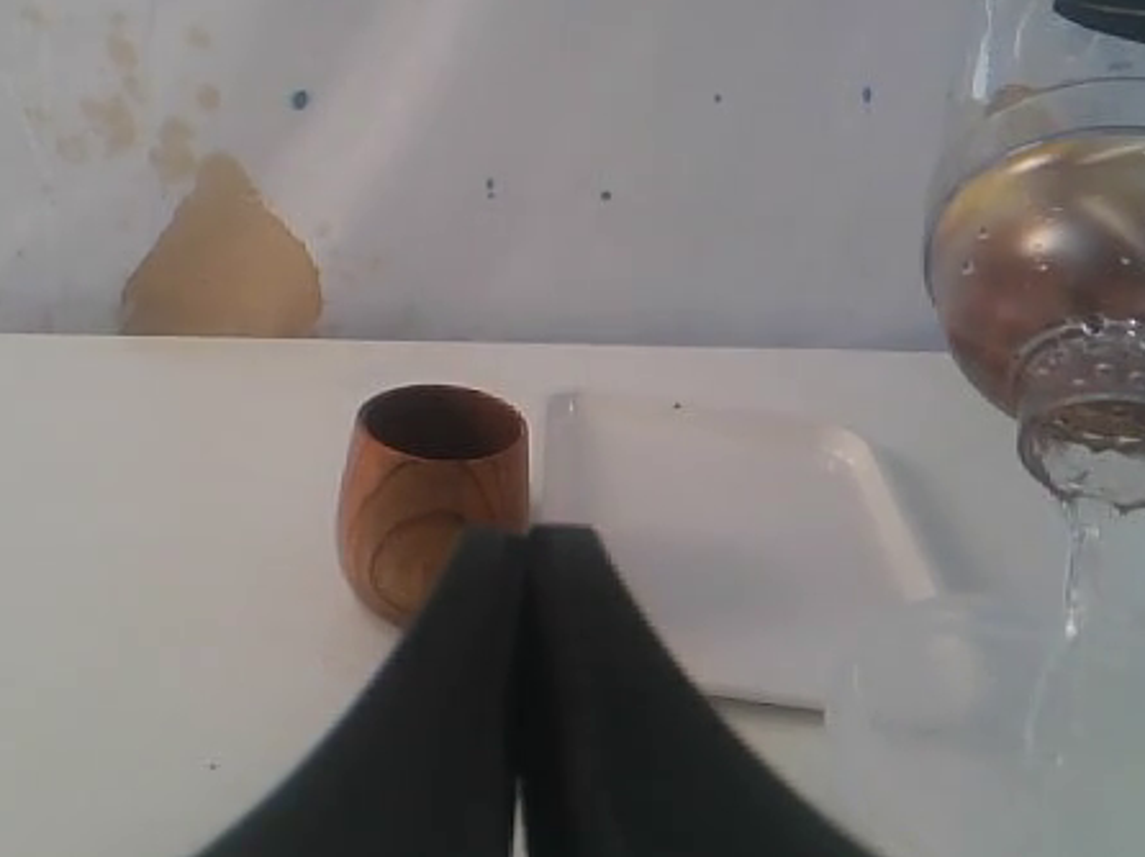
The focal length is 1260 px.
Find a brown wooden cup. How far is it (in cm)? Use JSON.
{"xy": [432, 501], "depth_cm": 39.6}
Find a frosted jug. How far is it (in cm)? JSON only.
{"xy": [1125, 729], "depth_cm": 40.0}
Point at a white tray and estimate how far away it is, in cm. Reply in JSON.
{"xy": [766, 524], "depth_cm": 50.1}
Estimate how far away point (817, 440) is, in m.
0.578
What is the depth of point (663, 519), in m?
0.498
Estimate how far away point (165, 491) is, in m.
0.486
